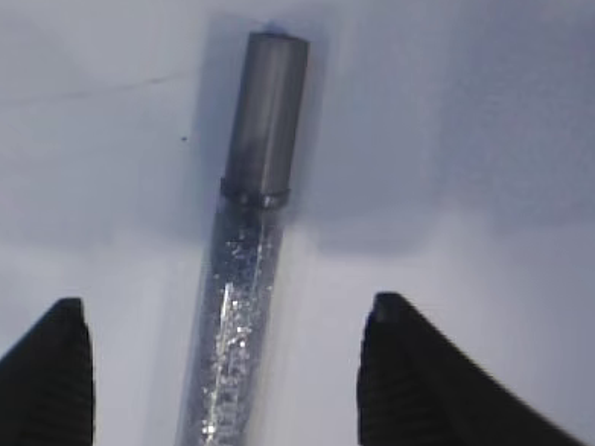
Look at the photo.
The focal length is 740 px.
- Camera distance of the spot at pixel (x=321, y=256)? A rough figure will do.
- 16 cm.
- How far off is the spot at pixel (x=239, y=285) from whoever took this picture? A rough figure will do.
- 15 cm.
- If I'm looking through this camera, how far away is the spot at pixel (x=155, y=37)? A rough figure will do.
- 14 cm.
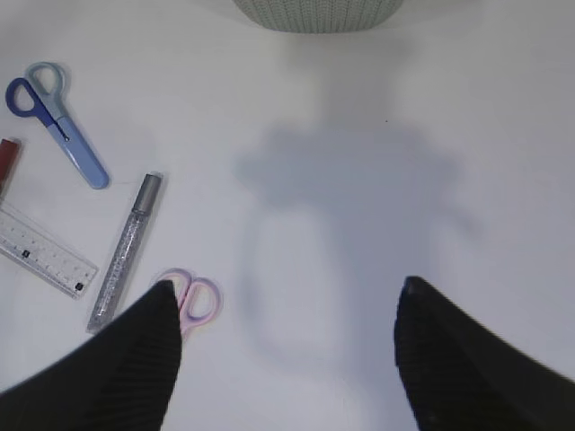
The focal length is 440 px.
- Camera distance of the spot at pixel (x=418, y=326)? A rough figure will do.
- 10 cm.
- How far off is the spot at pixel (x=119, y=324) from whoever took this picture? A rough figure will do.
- 9 cm.
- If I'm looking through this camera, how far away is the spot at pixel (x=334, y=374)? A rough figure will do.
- 33 cm.
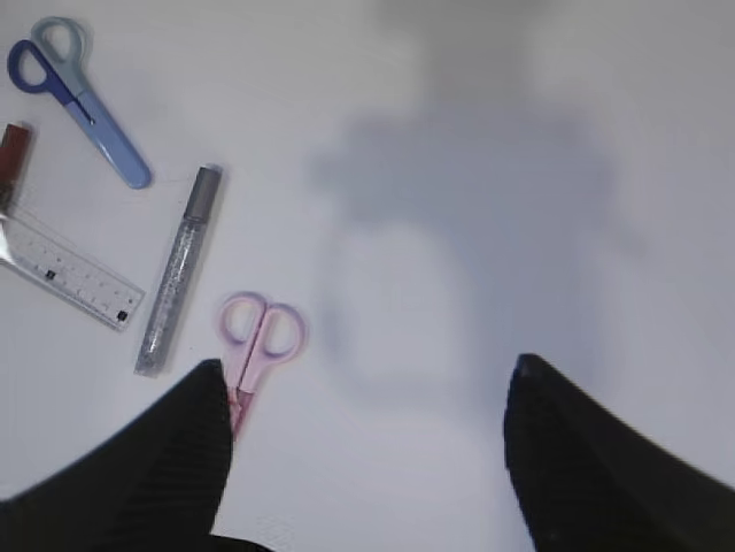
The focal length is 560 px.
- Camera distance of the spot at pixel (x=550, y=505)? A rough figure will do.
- 10 cm.
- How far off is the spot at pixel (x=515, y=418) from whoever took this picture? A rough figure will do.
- 11 cm.
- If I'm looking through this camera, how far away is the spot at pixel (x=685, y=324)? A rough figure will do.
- 31 cm.
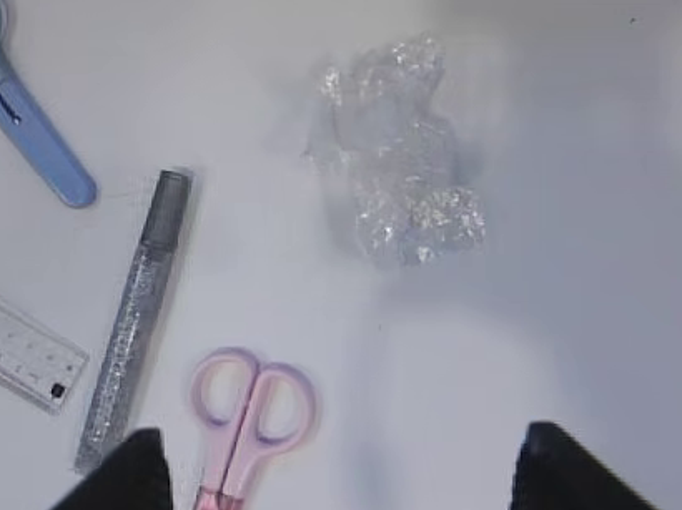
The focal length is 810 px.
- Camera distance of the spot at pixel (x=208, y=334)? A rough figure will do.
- 34 cm.
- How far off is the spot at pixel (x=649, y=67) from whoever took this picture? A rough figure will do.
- 31 cm.
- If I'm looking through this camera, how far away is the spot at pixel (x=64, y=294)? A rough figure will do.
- 36 cm.
